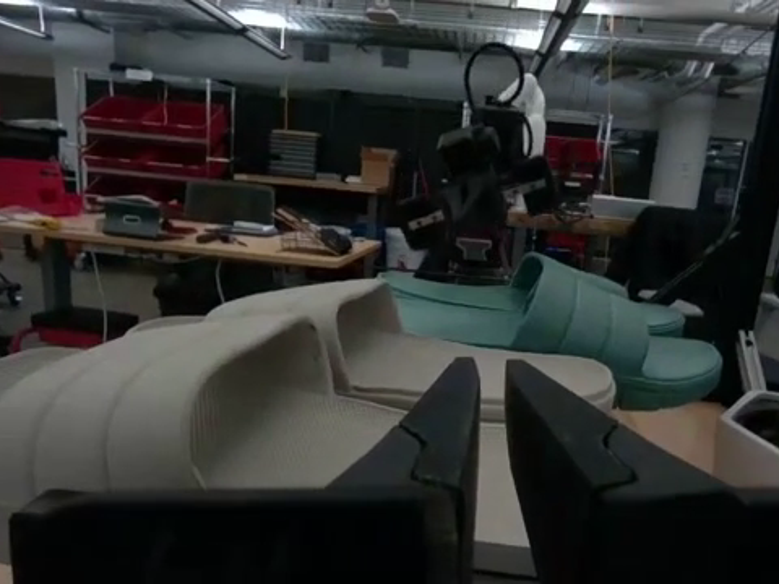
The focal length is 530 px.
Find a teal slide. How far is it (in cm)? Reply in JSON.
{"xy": [562, 315], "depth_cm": 33.5}
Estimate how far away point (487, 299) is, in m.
0.458
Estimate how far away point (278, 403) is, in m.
0.214
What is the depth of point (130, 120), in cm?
442.9
